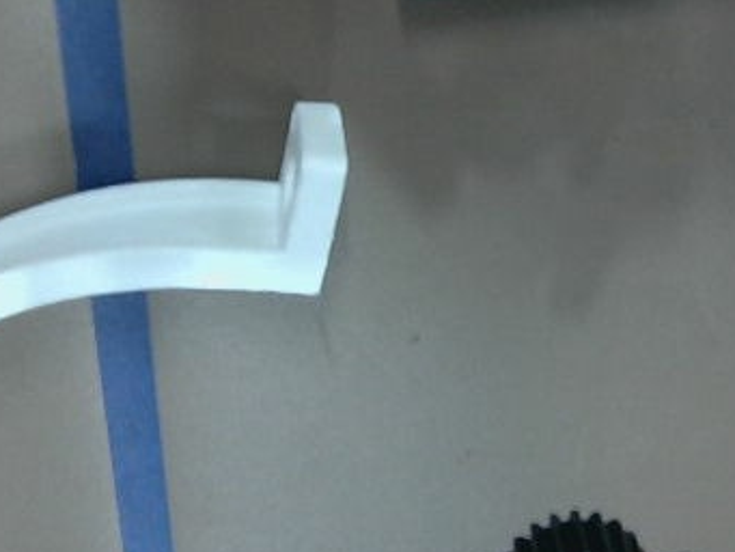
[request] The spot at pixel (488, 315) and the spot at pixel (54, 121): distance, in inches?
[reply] 3.5 in
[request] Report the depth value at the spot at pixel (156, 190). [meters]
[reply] 0.181 m
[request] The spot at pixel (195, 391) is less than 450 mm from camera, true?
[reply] Yes
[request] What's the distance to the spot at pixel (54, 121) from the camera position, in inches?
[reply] 7.0 in
